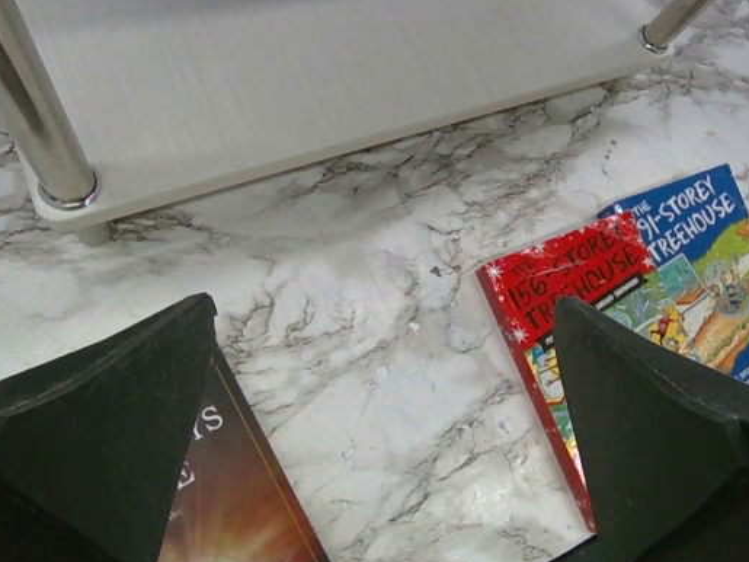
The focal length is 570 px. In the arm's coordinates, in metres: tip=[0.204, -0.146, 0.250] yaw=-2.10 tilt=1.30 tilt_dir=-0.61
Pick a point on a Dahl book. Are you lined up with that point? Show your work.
Dahl book: at (237, 521)
Where the gripper would land if lowered vertically: (292, 412)
Error right in the picture ≈ -0.027 m
Error up in the picture ≈ -0.062 m
Picture right, in the arm's axes = (cos(yaw), sin(yaw)) = (cos(-2.10), sin(-2.10)) = (-0.505, -0.863)
Picture up, in the arm's axes = (-sin(yaw), cos(yaw)) = (0.863, -0.505)
Move = error right * picture right + error up * picture up = -0.027 * (-0.505, -0.863) + (-0.062) * (0.863, -0.505) = (-0.040, 0.055) m
Goal = tip + move = (0.204, -0.146) + (-0.040, 0.055) = (0.164, -0.091) m
Length of the move = sqrt((-0.040)^2 + 0.055^2) = 0.068 m
Lined up (within 0.02 m)? 0.068 >= 0.02, so no
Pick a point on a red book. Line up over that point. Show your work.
Red book: at (599, 262)
Where the gripper would land if lowered vertically: (292, 412)
Error right in the picture ≈ 0.221 m
Error up in the picture ≈ 0.114 m
Picture right, in the arm's axes = (cos(yaw), sin(yaw)) = (cos(-2.10), sin(-2.10)) = (-0.505, -0.863)
Picture up, in the arm's axes = (-sin(yaw), cos(yaw)) = (0.863, -0.505)
Move = error right * picture right + error up * picture up = 0.221 * (-0.505, -0.863) + 0.114 * (0.863, -0.505) = (-0.013, -0.248) m
Goal = tip + move = (0.204, -0.146) + (-0.013, -0.248) = (0.191, -0.394) m
Length of the move = sqrt((-0.013)^2 + (-0.248)^2) = 0.248 m
Already lined up (within 0.02 m)? 0.248 >= 0.02, so no
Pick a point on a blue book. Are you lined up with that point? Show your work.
Blue book: at (722, 296)
Where the gripper would land if lowered vertically: (292, 412)
Error right in the picture ≈ 0.338 m
Error up in the picture ≈ 0.098 m
Picture right, in the arm's axes = (cos(yaw), sin(yaw)) = (cos(-2.10), sin(-2.10)) = (-0.505, -0.863)
Picture up, in the arm's axes = (-sin(yaw), cos(yaw)) = (0.863, -0.505)
Move = error right * picture right + error up * picture up = 0.338 * (-0.505, -0.863) + 0.098 * (0.863, -0.505) = (-0.086, -0.341) m
Goal = tip + move = (0.204, -0.146) + (-0.086, -0.341) = (0.118, -0.487) m
Length of the move = sqrt((-0.086)^2 + (-0.341)^2) = 0.352 m
Lined up (within 0.02 m)? 0.352 >= 0.02, so no
